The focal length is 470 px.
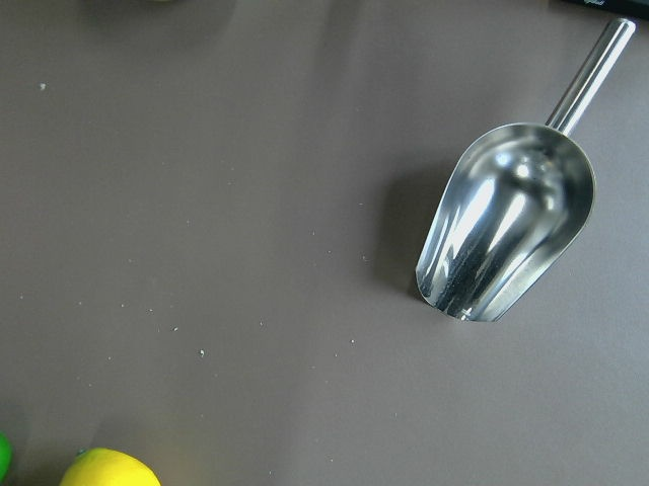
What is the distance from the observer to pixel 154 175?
374mm

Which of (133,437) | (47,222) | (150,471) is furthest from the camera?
(47,222)

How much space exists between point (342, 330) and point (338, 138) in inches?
6.01

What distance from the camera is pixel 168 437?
0.347 metres

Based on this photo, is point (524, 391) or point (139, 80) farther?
point (139, 80)

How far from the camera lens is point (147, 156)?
1.236 ft

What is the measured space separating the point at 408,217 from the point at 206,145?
171 millimetres

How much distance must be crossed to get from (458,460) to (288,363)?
143mm

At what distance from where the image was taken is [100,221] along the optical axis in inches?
14.56

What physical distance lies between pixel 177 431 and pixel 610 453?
32.0 cm

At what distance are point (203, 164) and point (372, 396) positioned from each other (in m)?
0.223

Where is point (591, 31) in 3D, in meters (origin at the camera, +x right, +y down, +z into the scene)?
(0.222, -0.175, 0.389)

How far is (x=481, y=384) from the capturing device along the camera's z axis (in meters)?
0.351

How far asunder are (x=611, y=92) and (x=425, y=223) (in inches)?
7.47

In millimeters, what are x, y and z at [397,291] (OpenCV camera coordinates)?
(55, 38, 360)

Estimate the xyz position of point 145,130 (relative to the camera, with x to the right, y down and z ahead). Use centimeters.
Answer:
(-14.6, -9.0, 38.0)

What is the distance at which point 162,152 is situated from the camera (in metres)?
0.377

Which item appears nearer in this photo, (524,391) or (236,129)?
(524,391)

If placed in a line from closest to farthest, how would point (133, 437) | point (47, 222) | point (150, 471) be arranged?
point (150, 471) < point (133, 437) < point (47, 222)

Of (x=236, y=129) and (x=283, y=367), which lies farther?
(x=236, y=129)

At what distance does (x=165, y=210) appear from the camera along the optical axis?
1.216ft

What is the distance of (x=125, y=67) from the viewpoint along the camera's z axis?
387mm

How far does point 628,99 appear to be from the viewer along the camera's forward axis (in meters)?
0.381
